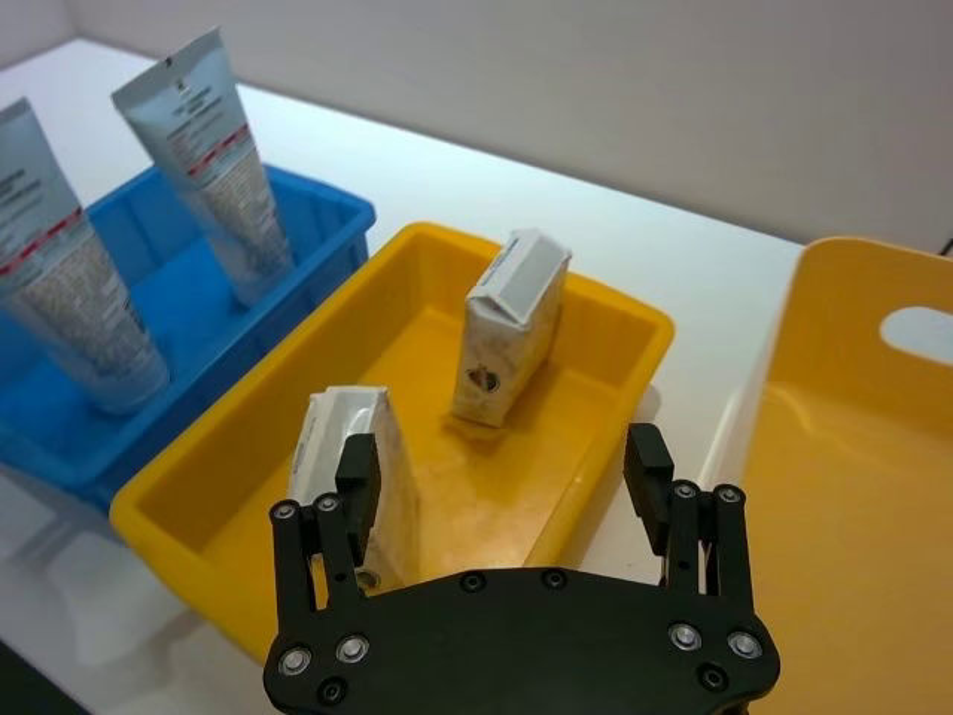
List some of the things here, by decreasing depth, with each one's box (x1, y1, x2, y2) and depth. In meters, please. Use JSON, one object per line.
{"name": "blue plastic bin", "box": [0, 168, 375, 511], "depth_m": 0.358}
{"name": "yellow plastic bin", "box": [745, 238, 953, 715], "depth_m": 0.340}
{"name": "blue-gray squeeze tube", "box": [113, 30, 293, 305], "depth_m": 0.309}
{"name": "yellow plastic bin", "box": [110, 223, 673, 661], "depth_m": 0.291}
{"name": "blue-gray squeeze tube", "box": [0, 100, 170, 413], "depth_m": 0.289}

